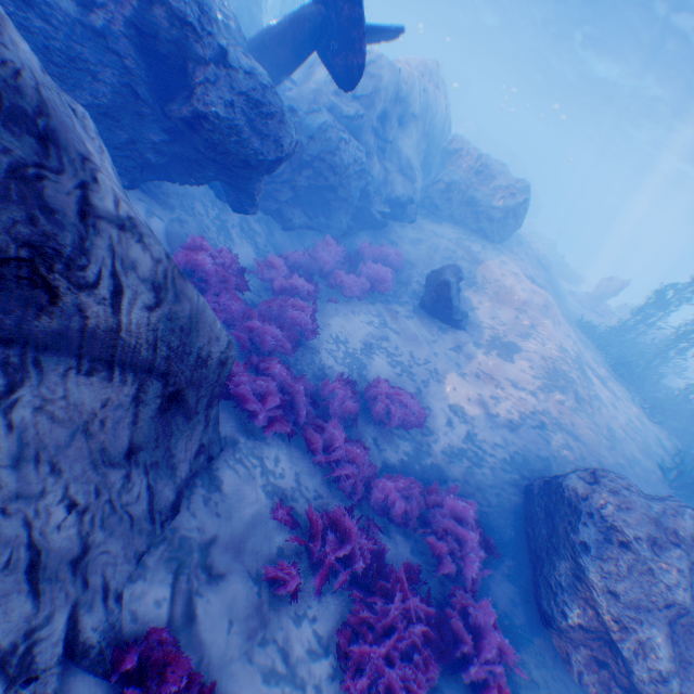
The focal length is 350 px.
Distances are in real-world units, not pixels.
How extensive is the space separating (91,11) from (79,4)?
0.19 m

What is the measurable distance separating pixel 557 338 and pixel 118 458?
43.5 ft

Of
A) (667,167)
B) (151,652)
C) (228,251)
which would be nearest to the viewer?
(151,652)

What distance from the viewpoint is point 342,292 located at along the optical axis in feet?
35.7

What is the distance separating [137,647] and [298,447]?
3.99 metres

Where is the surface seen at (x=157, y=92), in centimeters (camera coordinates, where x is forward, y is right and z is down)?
(661, -361, -485)

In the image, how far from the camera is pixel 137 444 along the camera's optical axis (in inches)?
131

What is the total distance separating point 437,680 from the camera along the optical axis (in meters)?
4.45

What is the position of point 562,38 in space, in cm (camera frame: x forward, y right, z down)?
(2644, 1640, -2350)

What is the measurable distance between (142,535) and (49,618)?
944 millimetres

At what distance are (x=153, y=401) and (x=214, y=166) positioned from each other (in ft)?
20.6

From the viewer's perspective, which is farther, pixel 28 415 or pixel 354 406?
pixel 354 406

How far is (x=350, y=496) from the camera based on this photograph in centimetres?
651

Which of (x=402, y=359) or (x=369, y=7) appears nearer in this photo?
(x=402, y=359)

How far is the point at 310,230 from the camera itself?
12.7 meters

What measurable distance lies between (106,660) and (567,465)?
9282mm

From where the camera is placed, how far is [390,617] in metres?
4.50

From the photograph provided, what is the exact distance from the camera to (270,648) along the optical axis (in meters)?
3.74

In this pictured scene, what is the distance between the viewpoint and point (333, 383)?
8.60 m

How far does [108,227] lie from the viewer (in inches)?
102

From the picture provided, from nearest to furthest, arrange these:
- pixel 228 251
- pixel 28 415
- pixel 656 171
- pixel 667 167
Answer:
pixel 28 415 < pixel 228 251 < pixel 667 167 < pixel 656 171

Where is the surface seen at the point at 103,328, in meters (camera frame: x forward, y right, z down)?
(2.62, -1.83, -0.14)

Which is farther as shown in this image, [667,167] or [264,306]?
[667,167]
